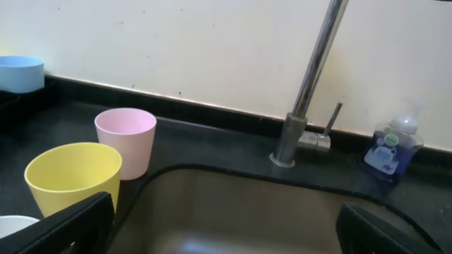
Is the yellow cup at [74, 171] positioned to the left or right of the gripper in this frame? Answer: left
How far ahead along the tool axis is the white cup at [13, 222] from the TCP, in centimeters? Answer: 8.5 centimeters
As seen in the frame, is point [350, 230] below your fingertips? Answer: yes
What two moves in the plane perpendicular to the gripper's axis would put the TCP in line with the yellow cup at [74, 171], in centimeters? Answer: 17.0 centimeters to the left / 8.9 centimeters down
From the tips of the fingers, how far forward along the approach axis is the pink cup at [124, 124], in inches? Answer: 8.7 inches
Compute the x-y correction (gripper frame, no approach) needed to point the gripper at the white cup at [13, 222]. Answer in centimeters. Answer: 21.8 centimeters to the left / 12.2 centimeters down
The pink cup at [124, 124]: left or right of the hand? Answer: left
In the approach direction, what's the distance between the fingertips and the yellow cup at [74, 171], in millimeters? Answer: 126 millimeters
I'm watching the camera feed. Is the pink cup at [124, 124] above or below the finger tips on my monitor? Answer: above
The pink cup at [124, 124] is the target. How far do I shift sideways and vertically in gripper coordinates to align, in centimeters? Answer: 14.9 centimeters to the left / 7.8 centimeters down
